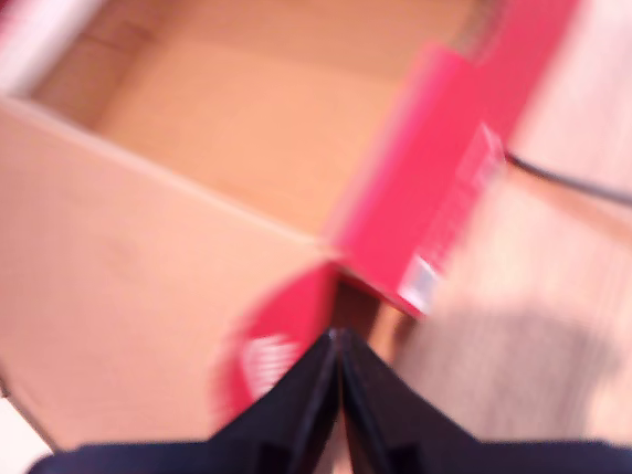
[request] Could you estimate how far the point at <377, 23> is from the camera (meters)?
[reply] In camera coordinates, the point at <377, 23> has a depth of 0.363 meters.
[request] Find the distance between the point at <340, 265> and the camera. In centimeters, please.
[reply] Measured from the camera, the point at <340, 265> is 18.5 centimeters away.
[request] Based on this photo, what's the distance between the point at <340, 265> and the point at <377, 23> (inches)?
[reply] The real-world distance between the point at <340, 265> and the point at <377, 23> is approximately 9.7 inches.
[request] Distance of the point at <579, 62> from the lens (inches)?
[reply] From where the picture was taken, the point at <579, 62> is about 11.3 inches away.
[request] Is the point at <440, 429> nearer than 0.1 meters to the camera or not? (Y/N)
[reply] Y
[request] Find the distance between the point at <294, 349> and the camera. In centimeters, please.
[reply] Along the camera's viewing axis, the point at <294, 349> is 19.1 centimeters out.
